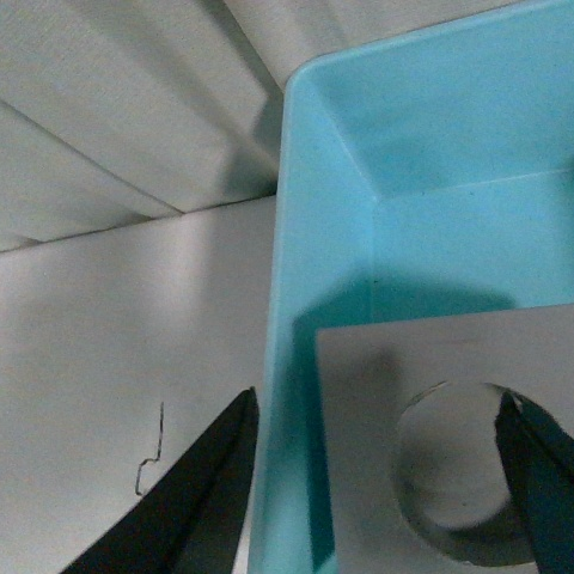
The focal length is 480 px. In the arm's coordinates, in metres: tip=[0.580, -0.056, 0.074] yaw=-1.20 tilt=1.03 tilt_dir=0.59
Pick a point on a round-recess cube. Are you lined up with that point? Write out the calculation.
Round-recess cube: at (563, 372)
Going straight down, the gripper lands at: (408, 439)
Error right in the image ≈ 0.047 m
Error up in the image ≈ 0.016 m
Image right, in the arm's axes = (cos(yaw), sin(yaw)) = (cos(-1.20), sin(-1.20)) = (0.362, -0.932)
Image up, in the arm's axes = (-sin(yaw), cos(yaw)) = (0.932, 0.362)
Move = error right · image right + error up · image up = 0.047 · (0.362, -0.932) + 0.016 · (0.932, 0.362) = (0.032, -0.038) m
Target = tip + move = (0.580, -0.056) + (0.032, -0.038) = (0.612, -0.094) m
Distance to move = √(0.032² + (-0.038)²) = 0.050 m
Lined up (within 0.02 m)? 0.050 ≥ 0.02, so no
